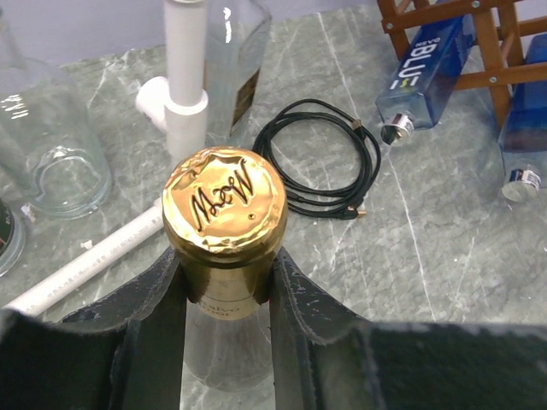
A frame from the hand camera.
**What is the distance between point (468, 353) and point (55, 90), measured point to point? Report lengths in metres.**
approx. 0.338 m

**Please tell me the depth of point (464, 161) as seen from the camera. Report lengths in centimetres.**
approx. 54.4 cm

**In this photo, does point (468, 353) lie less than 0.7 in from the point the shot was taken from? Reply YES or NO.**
NO

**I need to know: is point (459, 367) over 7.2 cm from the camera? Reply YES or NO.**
NO

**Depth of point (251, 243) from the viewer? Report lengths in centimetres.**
approx. 10.5 cm

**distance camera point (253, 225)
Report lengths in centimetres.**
approx. 10.7 cm

